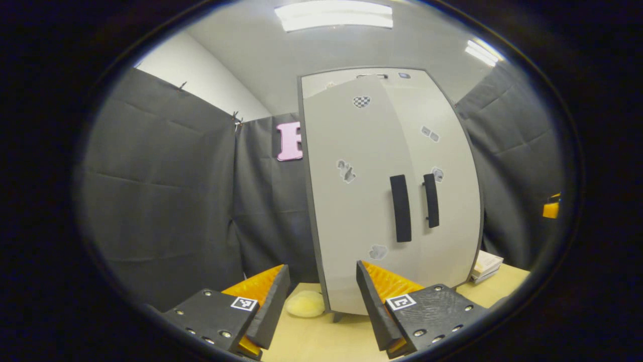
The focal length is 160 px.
[request] How far is the spot at (294, 133) from where the picture was taken, in inches? Reply in plain English.
[reply] Approximately 42.8 inches.
[request] Could you check if the spot at (191, 161) is closer to the camera than 13 inches? Answer yes or no.
[reply] no
[request] Based on this photo, what's the distance between the spot at (281, 83) and the spot at (205, 139), in inches? Reply in plain English.
[reply] 79.5 inches or so.
[request] Say which is more distant from the camera: the spot at (276, 71) or the spot at (290, 187). Reply in plain English.
[reply] Farther: the spot at (276, 71)
[request] Tell me the distance from the viewpoint to the spot at (205, 139). In inches, please. Reply in plain English.
[reply] I'd estimate 31.9 inches.
